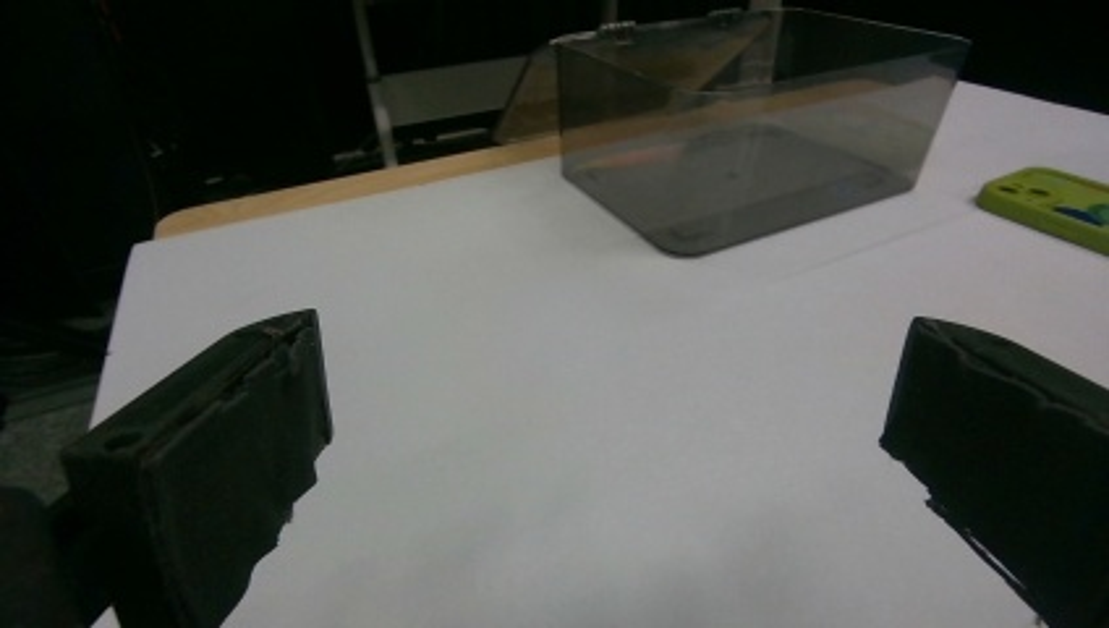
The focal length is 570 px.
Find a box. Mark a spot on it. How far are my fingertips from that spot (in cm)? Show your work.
Where the fingertips would meet: at (606, 347), depth ≈ 11.2 cm
Box: at (757, 124), depth ≈ 30.3 cm
Forward = object depth - fingertip depth = 30.3 - 11.2 = 19.1 cm
Right of the fingertips ≈ 9.9 cm
Down from the fingertips ≈ -10.8 cm
Straight-line distance = √(forward² + right² + down²) = √(19.1² + 9.9² + (-10.8)²) = 24.1 cm
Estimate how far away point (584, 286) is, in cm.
32.1
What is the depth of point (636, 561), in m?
0.189
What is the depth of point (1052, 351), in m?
0.266
